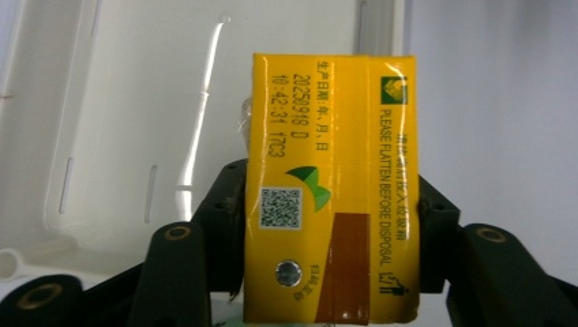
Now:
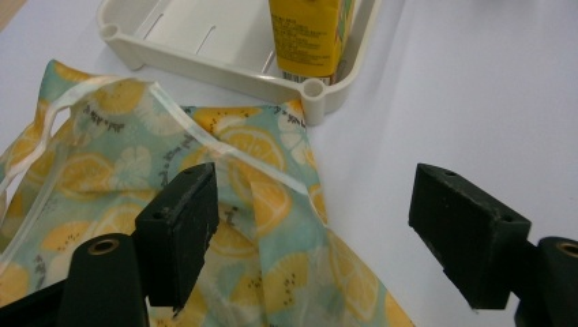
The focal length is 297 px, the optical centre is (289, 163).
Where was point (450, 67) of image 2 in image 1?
[489, 166]
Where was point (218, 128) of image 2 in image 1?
out of view
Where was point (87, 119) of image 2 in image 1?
out of view
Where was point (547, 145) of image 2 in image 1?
out of view
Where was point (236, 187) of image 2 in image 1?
out of view
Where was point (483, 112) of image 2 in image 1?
[540, 227]
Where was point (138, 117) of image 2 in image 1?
out of view
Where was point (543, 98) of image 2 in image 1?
out of view
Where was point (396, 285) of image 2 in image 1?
out of view
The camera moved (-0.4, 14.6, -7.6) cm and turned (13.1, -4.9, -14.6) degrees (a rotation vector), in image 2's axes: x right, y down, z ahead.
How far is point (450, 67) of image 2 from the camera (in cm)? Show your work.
In image 1: (489, 166)
Lens distortion: small
With the camera's turn undone = (489, 166) rotated by (-13.1, 4.9, 14.6) degrees = (522, 298)
Parallax in y = 298 - 67 = 231 px
Pixels from centre = 298 - 163 = 135 px
Depth = (focal length * move down - pixels from centre * move ahead) / parallax = (297 * 14.6 - 135 * (-7.6)) / 231 = (4336.2 - (-1026)) / 231 = 5362.2 / 231 = 23.2 cm
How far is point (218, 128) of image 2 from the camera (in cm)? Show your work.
In image 1: out of view, so can't triangulate
Depth ~ 18.4 cm
